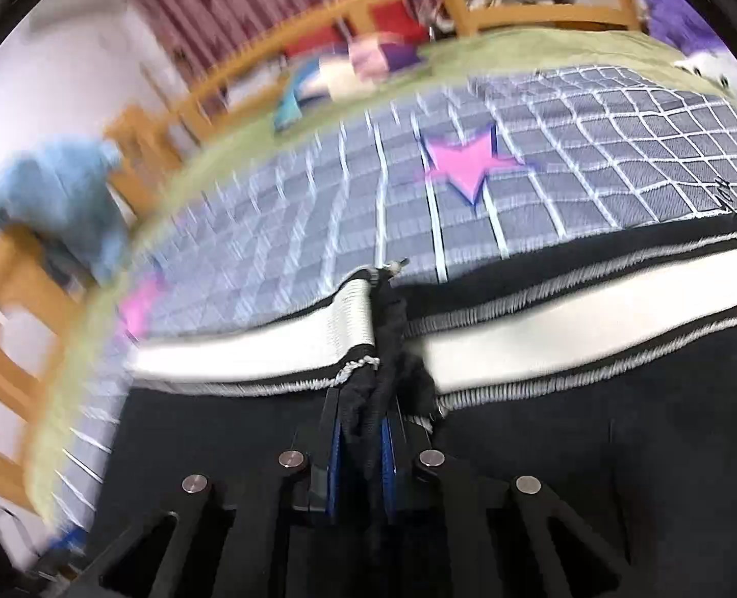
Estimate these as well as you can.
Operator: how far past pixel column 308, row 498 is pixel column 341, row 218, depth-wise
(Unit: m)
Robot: 0.218 meters
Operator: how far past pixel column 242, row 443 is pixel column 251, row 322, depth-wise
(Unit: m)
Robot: 0.091 meters
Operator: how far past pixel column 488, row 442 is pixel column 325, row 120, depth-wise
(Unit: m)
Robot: 0.436 meters
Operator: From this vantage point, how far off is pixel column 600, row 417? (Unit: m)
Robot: 0.096 meters
